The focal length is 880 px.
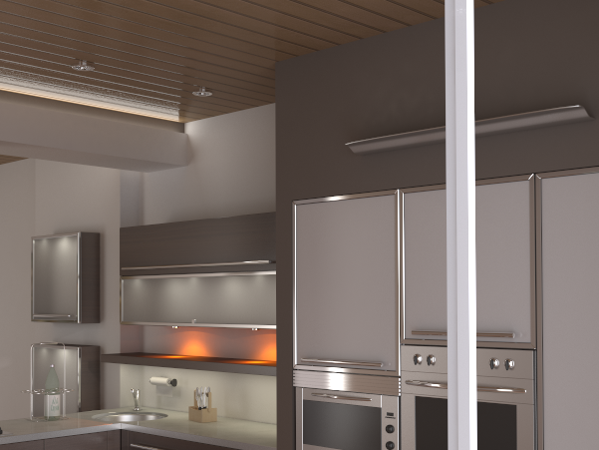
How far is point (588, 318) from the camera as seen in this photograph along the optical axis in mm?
3065

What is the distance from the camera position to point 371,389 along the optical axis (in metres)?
3.68

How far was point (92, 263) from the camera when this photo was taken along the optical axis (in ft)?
19.0

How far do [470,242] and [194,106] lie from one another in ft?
12.4

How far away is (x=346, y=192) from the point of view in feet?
12.6

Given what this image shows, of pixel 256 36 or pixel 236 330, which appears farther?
pixel 236 330

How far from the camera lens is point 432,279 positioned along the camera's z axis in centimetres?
351

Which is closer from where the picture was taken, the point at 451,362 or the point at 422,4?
the point at 451,362

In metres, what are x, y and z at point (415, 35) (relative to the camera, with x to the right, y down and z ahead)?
(0.46, -0.76, 3.63)

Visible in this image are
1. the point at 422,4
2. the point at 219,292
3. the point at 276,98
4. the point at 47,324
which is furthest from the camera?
the point at 47,324

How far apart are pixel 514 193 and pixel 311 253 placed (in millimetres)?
1020

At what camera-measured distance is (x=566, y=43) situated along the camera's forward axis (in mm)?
3185

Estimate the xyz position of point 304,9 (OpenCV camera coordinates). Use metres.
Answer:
(0.02, -0.82, 3.43)

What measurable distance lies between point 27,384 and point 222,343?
7.46ft

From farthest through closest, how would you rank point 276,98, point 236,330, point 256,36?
point 236,330, point 276,98, point 256,36

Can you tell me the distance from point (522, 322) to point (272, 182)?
82.2 inches

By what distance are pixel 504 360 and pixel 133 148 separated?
2.77 metres

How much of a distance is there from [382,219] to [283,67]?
3.02 feet

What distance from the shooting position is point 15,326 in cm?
683

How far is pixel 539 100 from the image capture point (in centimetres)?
324

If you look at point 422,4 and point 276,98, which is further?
point 276,98

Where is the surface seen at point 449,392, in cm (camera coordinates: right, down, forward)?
(25, 28, 148)

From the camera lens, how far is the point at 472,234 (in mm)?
1472
